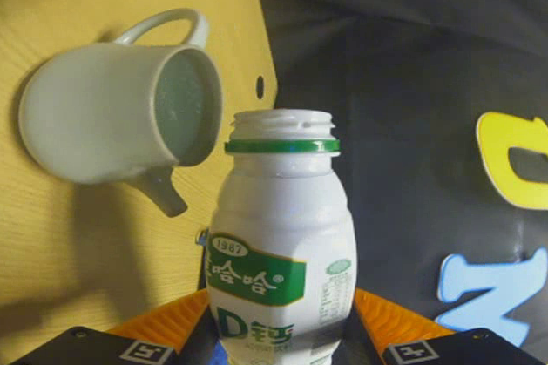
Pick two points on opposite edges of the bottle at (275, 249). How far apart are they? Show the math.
Real size ≈ 5.5 cm
Opposite edges: (206, 249), (355, 249)
Size in pixels = 355 − 206 = 149 px
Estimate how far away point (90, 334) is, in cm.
6.9
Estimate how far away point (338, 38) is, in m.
0.50
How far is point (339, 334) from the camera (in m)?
0.11
